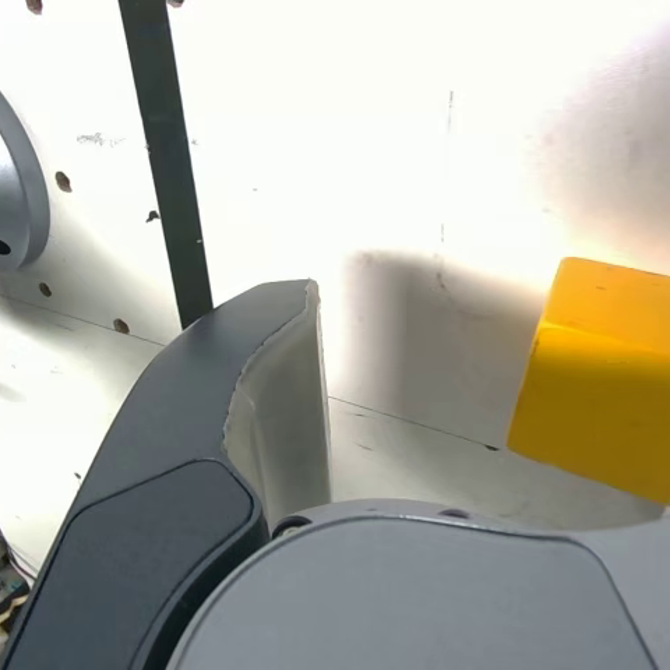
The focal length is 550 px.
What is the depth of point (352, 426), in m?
0.222
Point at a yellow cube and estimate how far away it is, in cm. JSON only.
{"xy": [623, 376], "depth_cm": 11.8}
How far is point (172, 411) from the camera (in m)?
0.085
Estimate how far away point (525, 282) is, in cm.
15.9
